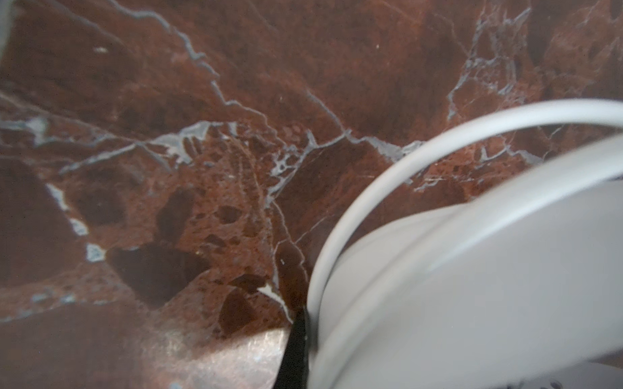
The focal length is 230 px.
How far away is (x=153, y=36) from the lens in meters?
0.07

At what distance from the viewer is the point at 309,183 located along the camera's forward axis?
0.09m

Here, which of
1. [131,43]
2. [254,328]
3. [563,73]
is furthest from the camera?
[563,73]

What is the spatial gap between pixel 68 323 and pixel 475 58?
19.3cm

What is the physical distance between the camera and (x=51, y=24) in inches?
2.70

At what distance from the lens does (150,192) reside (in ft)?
0.27

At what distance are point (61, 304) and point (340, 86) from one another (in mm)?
126

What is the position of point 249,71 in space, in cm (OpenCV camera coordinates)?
(-2.3, -4.2, 8.4)

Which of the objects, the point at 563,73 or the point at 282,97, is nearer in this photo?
the point at 282,97

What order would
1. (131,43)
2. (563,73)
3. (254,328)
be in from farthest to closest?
(563,73), (254,328), (131,43)

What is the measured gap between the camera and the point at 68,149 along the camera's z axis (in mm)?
74

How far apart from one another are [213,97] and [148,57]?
0.02 m

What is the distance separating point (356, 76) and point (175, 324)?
0.384 feet

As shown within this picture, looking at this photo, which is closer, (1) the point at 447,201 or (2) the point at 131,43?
(2) the point at 131,43

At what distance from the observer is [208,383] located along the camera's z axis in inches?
3.73

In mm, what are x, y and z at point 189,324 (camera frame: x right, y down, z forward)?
(-48, 48, 90)

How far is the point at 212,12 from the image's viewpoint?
7.8 cm

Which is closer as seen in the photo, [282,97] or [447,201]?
[282,97]

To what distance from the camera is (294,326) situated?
0.273 ft

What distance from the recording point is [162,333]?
8.8 centimetres

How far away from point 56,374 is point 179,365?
40mm

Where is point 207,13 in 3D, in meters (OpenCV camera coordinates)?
(-0.036, -0.058, 0.078)

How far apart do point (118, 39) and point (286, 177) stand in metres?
0.07
